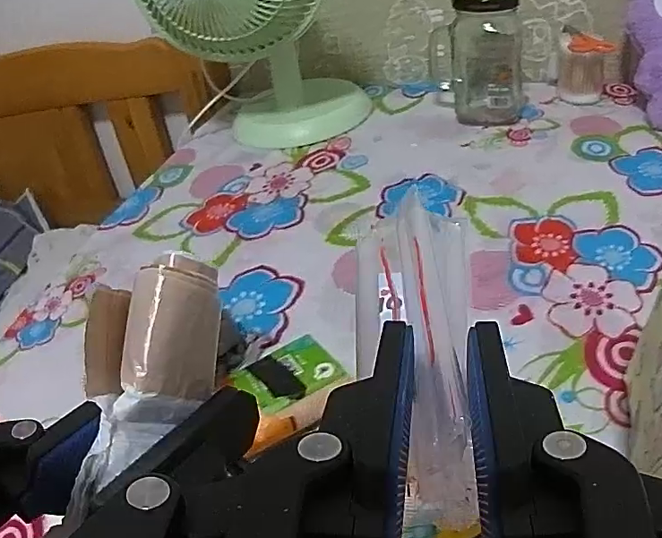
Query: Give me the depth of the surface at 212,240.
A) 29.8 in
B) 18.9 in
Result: B)
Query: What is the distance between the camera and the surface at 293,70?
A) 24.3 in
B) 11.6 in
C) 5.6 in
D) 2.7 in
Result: A)
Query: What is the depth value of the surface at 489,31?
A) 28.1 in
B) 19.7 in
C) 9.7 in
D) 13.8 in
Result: B)
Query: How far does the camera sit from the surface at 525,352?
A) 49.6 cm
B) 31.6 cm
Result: B)
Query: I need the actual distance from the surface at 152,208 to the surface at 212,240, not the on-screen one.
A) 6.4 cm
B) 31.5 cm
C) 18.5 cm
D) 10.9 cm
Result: D)
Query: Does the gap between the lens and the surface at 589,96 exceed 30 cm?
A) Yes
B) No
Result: A)
